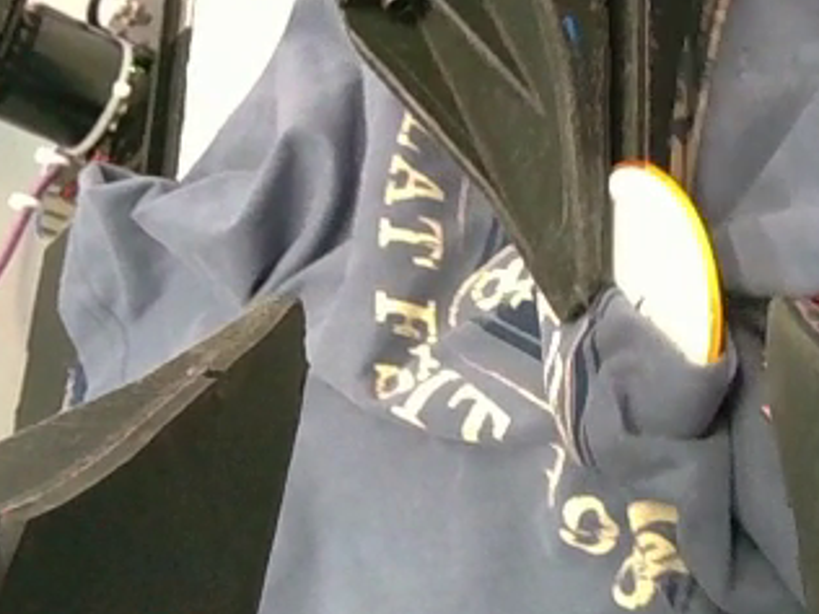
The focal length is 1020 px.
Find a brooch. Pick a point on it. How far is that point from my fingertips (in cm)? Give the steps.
Where the fingertips would meet: at (533, 319), depth: about 14.9 cm
Brooch: at (659, 260), depth: about 16.4 cm
Ahead = object depth - fingertip depth = 16.4 - 14.9 = 1.5 cm
Right of the fingertips: about 2.0 cm
Down from the fingertips: about -0.7 cm
Distance = sqrt(ahead^2 + right^2 + down^2) = sqrt(1.5^2 + 2.0^2 + (-0.7)^2) = 2.6 cm
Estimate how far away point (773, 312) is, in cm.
14.6
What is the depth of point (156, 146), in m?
0.488
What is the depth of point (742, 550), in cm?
17.7
